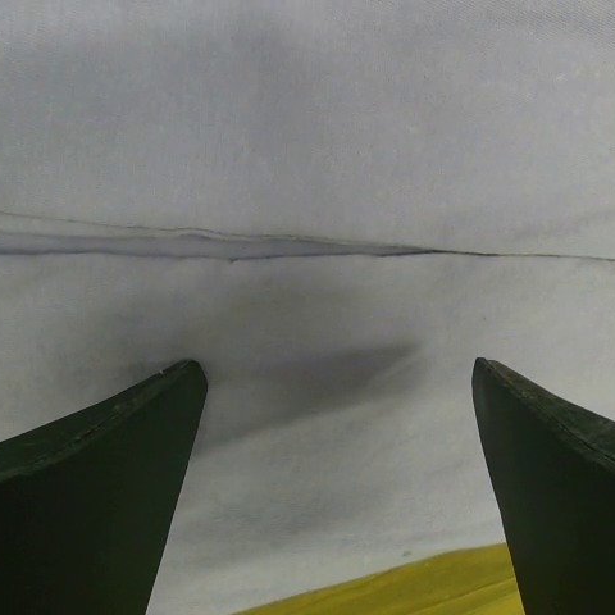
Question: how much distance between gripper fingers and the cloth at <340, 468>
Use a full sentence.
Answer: Measured from the fingertips, the cloth at <340, 468> is 1.7 in away.

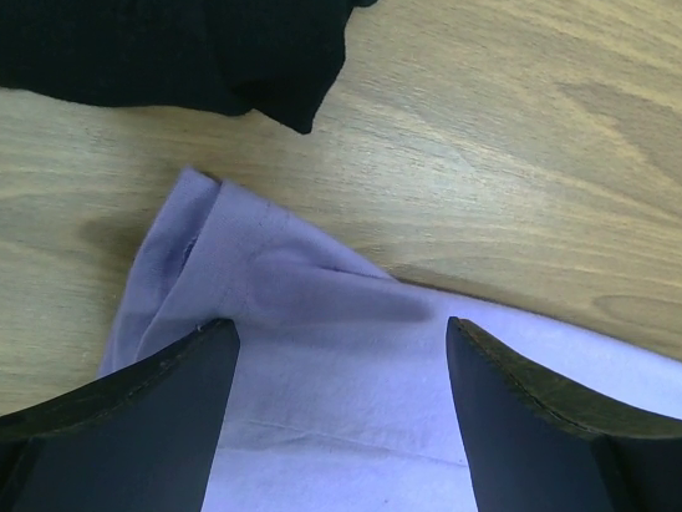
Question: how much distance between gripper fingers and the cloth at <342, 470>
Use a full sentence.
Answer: Measured from the fingertips, the cloth at <342, 470> is 2.8 in away.

